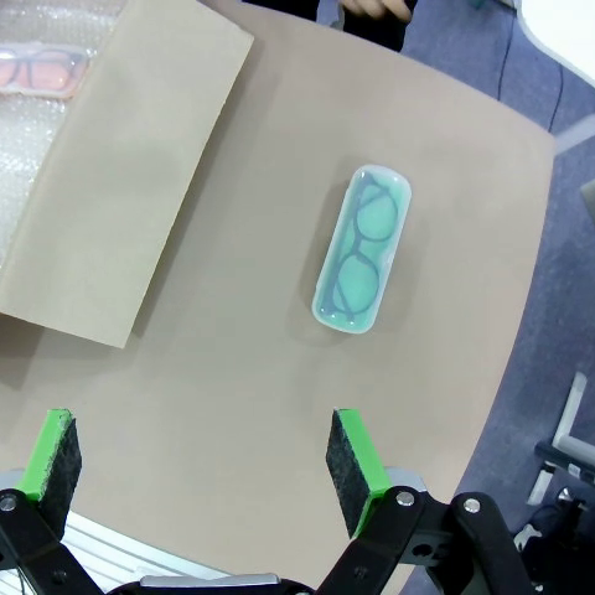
Prompt: What distance is the mint green case from the camera at?
[A] 11.8 centimetres
[B] 17.8 centimetres
[C] 26.8 centimetres
[D] 40.3 centimetres
Response: [D]

Prompt: What width must the gripper clear to close on the mint green case?
[A] 12.5 centimetres
[B] 6.0 centimetres
Response: [B]

